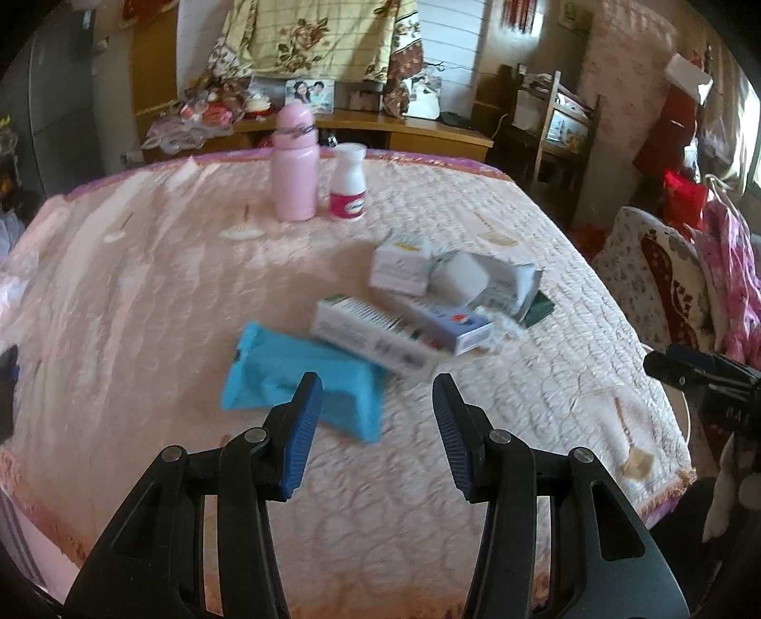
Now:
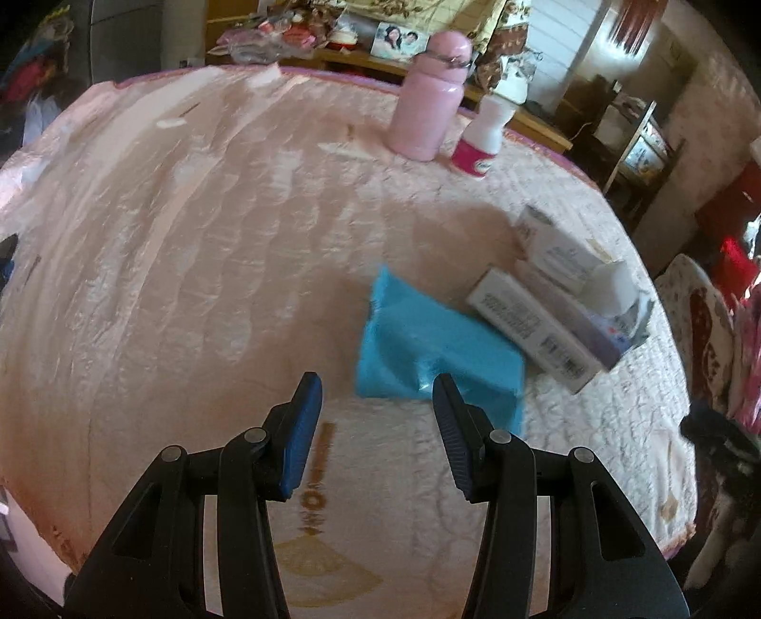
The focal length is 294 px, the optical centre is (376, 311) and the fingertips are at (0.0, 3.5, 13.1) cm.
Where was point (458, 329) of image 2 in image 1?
[304, 354]
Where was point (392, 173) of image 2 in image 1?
[270, 243]
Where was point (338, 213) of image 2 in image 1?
[231, 288]
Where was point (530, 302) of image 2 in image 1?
[364, 317]
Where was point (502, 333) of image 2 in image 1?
[343, 349]
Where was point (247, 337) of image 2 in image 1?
[175, 390]
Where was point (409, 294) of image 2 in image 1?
[271, 337]
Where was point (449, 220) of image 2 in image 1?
[320, 267]
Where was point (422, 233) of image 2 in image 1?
[295, 286]
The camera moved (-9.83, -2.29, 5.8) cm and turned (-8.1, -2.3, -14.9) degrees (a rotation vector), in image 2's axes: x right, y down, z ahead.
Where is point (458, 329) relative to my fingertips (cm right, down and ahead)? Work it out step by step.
In image 1: (304, 354)
Lens distortion: small
With the camera's turn undone = (304, 354) rotated by (8.1, 2.3, 14.9) degrees = (314, 294)
Shift in x = 314 - 458 = -144 px
Pixels from centre = 314 - 376 = -62 px
Depth = (focal length * move right - pixels from centre * move ahead) / shift = (294 * (-9.83) - (-62) * 5.8) / (-144) = (-2890.02 - (-359.6)) / (-144) = -2530.42 / (-144) = 17.6 cm
Right of the camera: about 5.1 cm
Down from the camera: about 1.1 cm
Offset = (right, down, depth) - fingertips = (5.1, 1.1, 17.6) - (0.0, 3.5, 13.1) = (5.1, -2.4, 4.5) cm
Between the fingers? no
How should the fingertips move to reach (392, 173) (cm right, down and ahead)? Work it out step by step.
In image 1: (270, 243)
Lens distortion: too large to triangulate
Estimated depth: about 28.4 cm
Right of the camera: about 1.7 cm
Down from the camera: about -14.5 cm
Offset = (right, down, depth) - fingertips = (1.7, -14.5, 28.4) - (0.0, 3.5, 13.1) = (1.7, -18.0, 15.3) cm
Between the fingers? no
